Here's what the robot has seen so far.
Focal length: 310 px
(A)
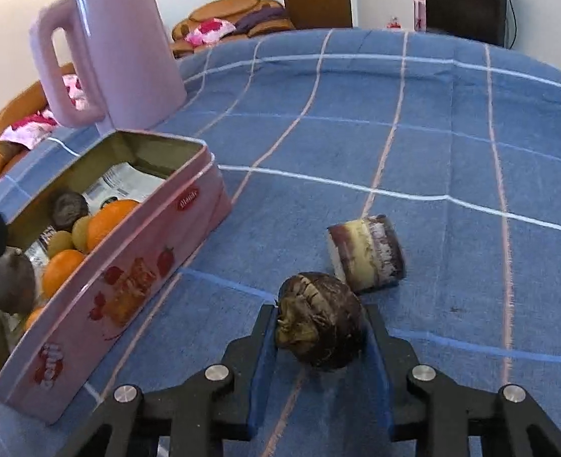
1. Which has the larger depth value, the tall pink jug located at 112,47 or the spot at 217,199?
Looks like the tall pink jug located at 112,47.
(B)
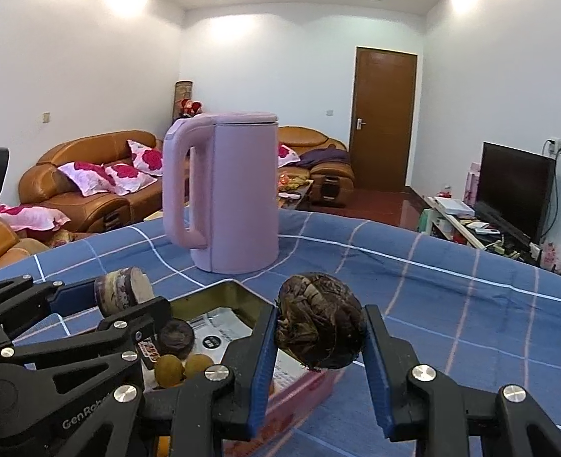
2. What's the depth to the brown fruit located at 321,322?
That's 4.0 in.
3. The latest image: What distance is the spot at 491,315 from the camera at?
11.4 in or so.
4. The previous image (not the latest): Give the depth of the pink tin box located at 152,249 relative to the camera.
Its depth is about 6.3 in.
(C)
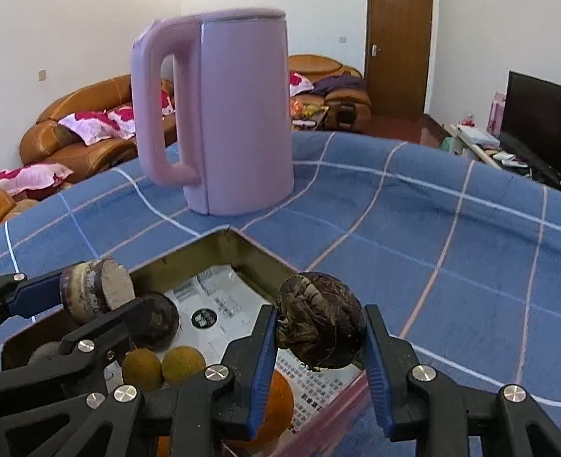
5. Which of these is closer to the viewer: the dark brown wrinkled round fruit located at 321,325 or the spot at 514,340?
The closer one is the dark brown wrinkled round fruit located at 321,325.
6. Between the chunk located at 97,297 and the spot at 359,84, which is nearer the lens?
It's the chunk located at 97,297.
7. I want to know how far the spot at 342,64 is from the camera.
135.5 in.
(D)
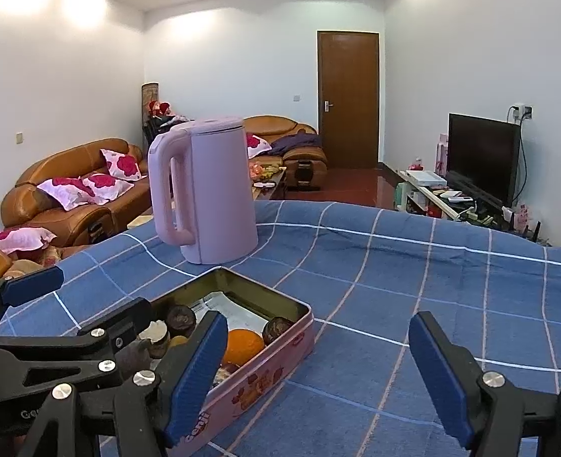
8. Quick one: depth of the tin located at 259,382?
Approximately 9.4 in.
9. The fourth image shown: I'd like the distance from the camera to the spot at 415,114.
Approximately 114.0 in.
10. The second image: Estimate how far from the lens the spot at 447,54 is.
That's 104.7 in.
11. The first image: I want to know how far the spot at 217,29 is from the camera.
Somewhere near 108.5 in.
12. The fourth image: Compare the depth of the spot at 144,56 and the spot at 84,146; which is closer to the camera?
The spot at 84,146, I think.
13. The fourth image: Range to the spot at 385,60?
147.0 in or so.
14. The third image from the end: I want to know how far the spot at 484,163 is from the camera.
It's 67.5 in away.
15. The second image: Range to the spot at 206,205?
About 15.5 in from the camera.
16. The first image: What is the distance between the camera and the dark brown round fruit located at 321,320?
I'd say 4.0 in.
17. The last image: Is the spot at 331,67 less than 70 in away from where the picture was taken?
Nope.
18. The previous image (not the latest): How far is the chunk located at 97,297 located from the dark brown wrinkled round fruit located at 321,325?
It comes to 4.0 in.
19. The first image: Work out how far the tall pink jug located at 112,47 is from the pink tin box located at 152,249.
About 10.9 in apart.
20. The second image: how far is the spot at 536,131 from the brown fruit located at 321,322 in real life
Best guess: 78.2 in.
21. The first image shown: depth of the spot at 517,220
Somewhere near 5.9 in.
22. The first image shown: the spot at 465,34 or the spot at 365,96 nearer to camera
The spot at 365,96 sits closer.
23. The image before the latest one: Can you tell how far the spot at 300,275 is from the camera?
It's roughly 4.5 in from the lens.
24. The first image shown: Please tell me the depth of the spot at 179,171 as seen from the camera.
6.4 in, roughly.
